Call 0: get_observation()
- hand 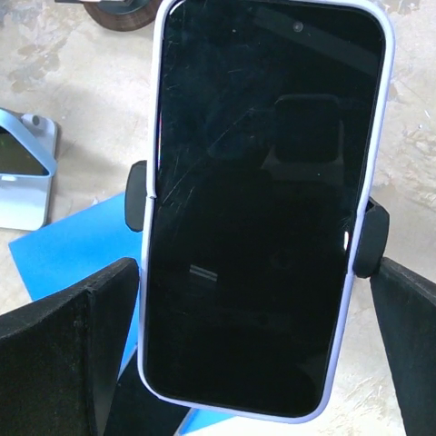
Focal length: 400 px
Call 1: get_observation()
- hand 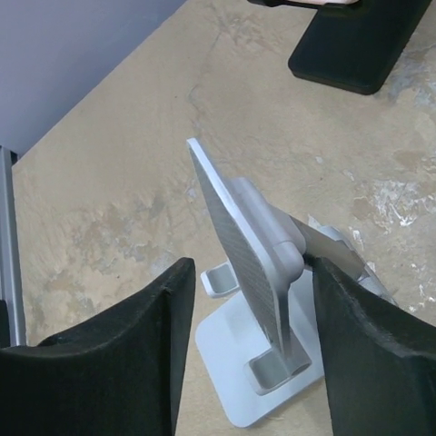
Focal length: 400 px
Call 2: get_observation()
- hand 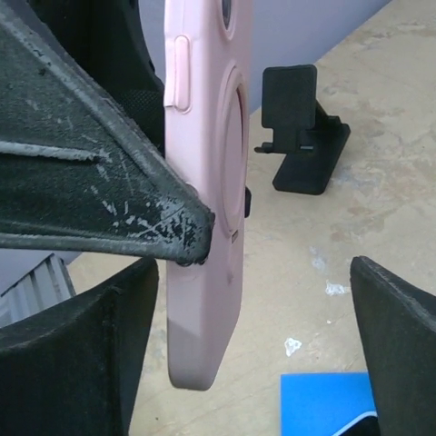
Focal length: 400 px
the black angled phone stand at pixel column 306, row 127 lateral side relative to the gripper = right
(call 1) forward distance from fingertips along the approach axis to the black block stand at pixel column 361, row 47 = 162 millimeters
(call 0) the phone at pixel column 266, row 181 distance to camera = 132 millimeters
